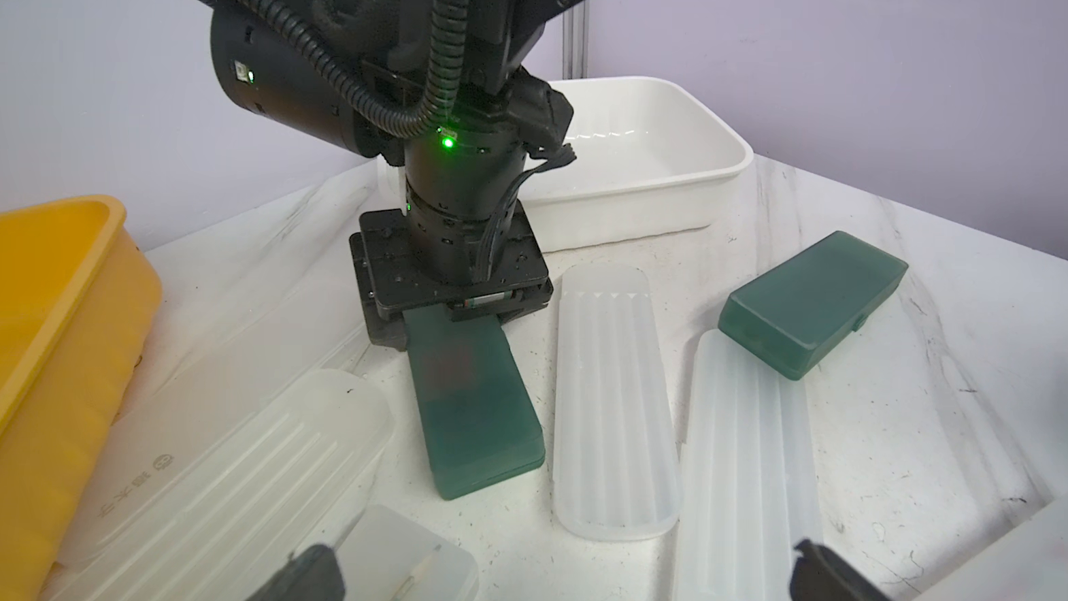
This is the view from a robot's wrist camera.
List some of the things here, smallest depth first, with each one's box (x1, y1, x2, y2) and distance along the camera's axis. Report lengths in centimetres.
1. clear ribbed plastic case: [553, 264, 682, 540]; 28.5 cm
2. white plastic bin: [520, 77, 753, 252]; 58.2 cm

